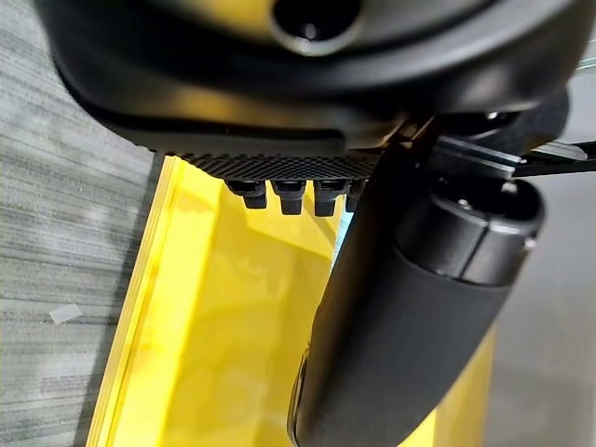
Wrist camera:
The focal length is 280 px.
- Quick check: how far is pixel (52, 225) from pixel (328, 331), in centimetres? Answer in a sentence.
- The straight-line distance between pixel (52, 225) and pixel (328, 331) is 64.2 cm.
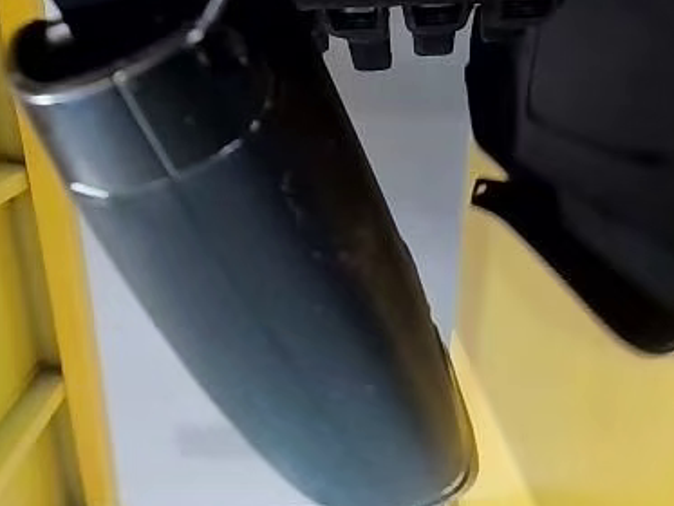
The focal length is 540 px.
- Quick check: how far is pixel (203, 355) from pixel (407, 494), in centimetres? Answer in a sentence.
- The straight-line distance between pixel (203, 355) and pixel (407, 494) is 3.7 cm.
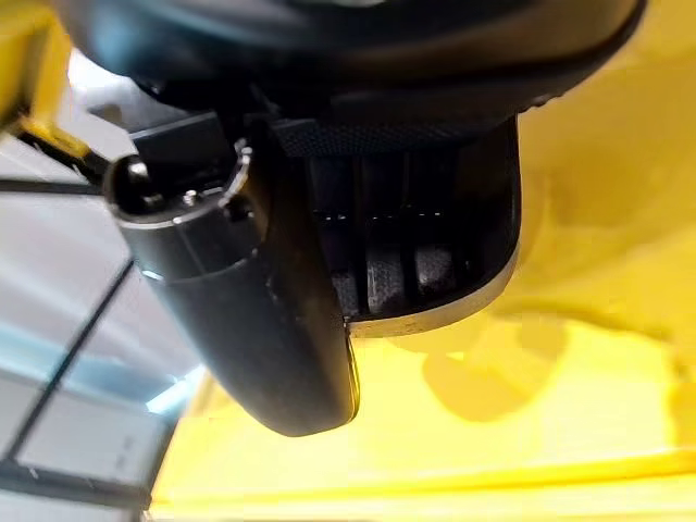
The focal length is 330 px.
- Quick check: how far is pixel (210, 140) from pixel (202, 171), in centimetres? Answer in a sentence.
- The straight-line distance between pixel (210, 140) and pixel (202, 171) is 0.5 cm.
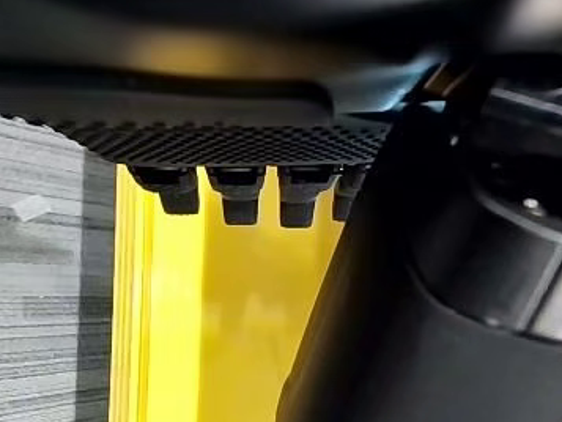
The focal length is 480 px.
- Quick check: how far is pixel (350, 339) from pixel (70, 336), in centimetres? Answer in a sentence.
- The straight-line distance between pixel (350, 339) and pixel (70, 336) is 66.7 cm.
